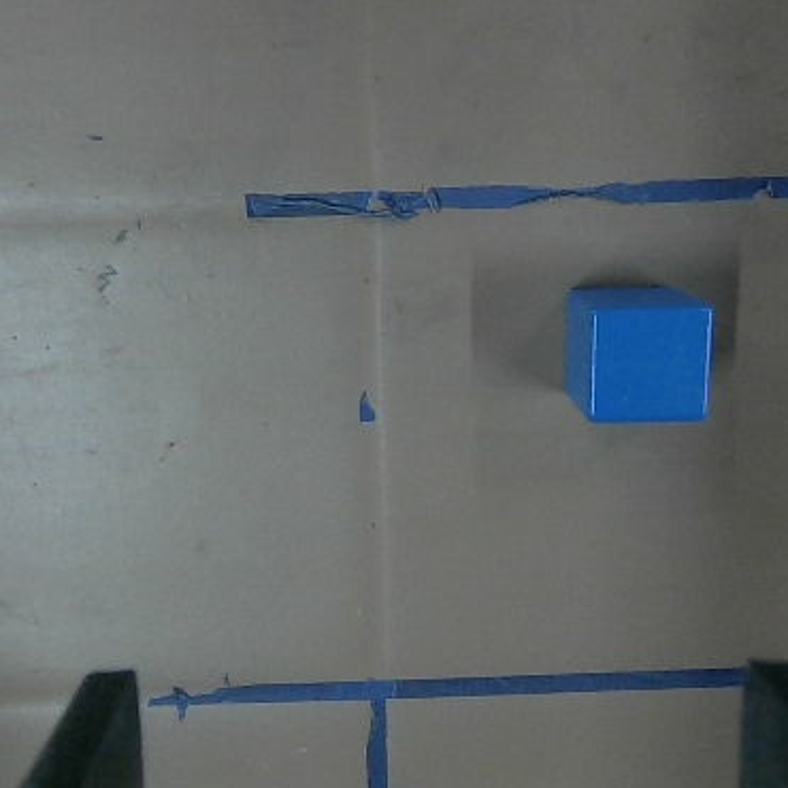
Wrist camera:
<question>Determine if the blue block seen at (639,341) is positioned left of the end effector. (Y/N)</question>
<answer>N</answer>
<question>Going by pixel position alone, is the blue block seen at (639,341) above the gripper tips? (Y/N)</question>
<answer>Y</answer>
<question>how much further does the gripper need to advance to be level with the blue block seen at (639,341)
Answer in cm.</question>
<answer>about 24.6 cm</answer>
